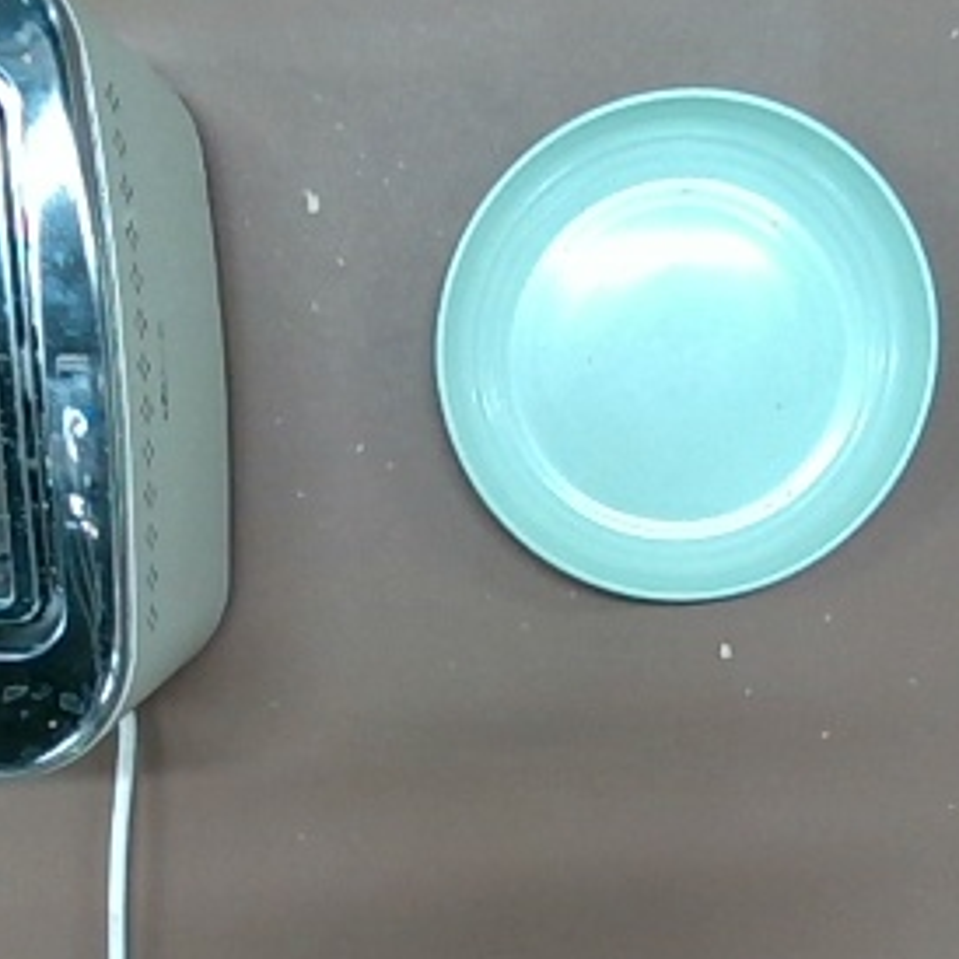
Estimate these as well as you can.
Tell me how wide the plate near [687, 330] is. 19.8 centimetres
